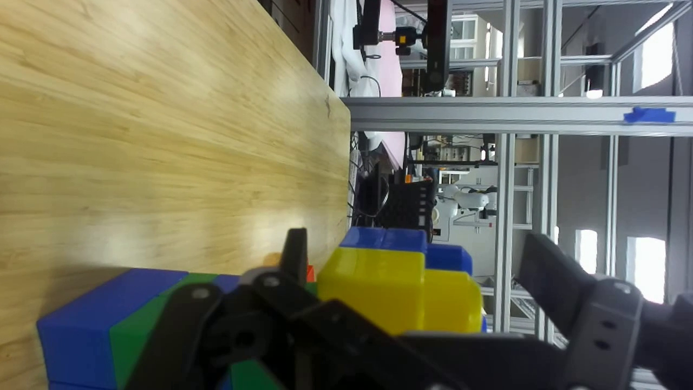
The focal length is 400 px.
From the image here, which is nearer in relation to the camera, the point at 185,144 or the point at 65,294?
the point at 65,294

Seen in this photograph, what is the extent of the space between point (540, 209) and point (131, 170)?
1.15m

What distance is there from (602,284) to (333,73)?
105.3cm

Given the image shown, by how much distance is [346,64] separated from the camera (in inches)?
48.70

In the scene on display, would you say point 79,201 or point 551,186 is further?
point 551,186

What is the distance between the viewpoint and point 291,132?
493mm

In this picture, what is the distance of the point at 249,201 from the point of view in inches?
15.07

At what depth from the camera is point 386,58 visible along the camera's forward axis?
5.162 ft

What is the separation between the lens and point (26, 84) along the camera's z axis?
0.543 ft

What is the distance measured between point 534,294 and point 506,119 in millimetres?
852

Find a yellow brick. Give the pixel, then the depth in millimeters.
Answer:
[373,286], 140 millimeters

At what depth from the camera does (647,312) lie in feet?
0.37

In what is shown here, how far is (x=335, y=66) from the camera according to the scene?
1.12m

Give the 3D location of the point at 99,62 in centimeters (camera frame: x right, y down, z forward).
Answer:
(-12.6, -6.9, 20.3)

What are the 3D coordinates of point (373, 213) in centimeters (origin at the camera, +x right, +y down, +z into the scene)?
(7.4, 4.4, 109.8)

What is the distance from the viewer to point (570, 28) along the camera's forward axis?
4.25m

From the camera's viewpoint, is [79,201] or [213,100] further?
[213,100]

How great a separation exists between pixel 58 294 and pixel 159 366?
138 mm
